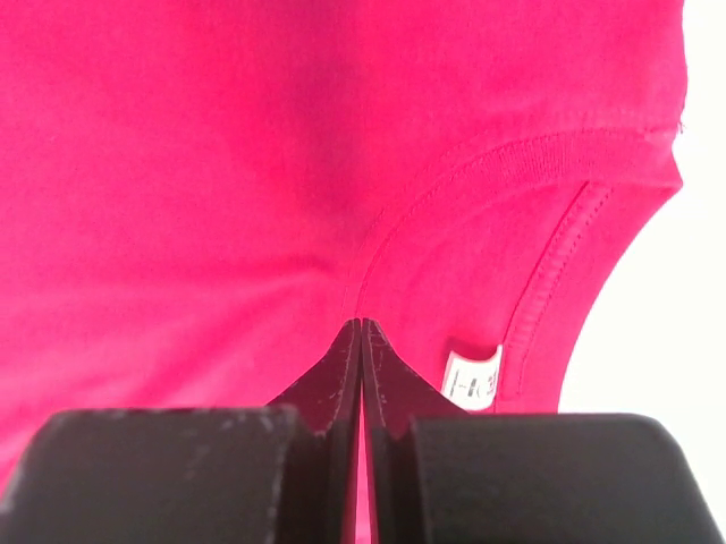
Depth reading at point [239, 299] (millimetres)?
175
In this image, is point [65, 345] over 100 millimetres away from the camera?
yes
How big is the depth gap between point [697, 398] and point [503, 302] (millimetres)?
36
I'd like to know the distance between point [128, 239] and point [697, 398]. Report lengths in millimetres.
262
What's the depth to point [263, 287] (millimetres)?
173
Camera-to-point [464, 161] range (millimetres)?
148
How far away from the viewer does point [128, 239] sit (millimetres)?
162
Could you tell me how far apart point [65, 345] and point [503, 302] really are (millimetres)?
183
